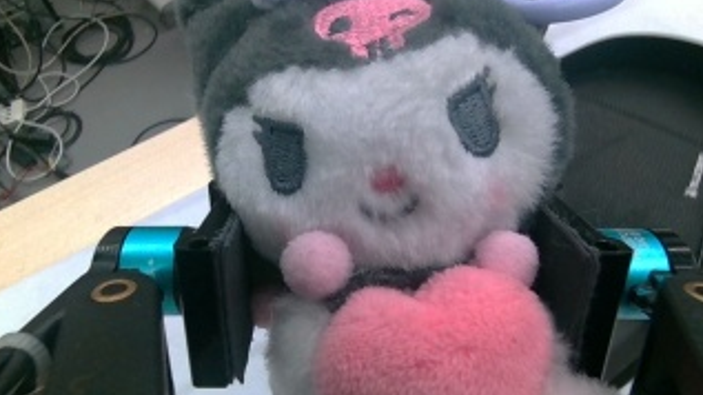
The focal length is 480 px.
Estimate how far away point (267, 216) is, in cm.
8.5
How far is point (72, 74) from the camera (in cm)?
130.6
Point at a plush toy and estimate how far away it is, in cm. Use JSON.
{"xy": [384, 98], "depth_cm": 7.8}
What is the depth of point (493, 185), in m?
0.082
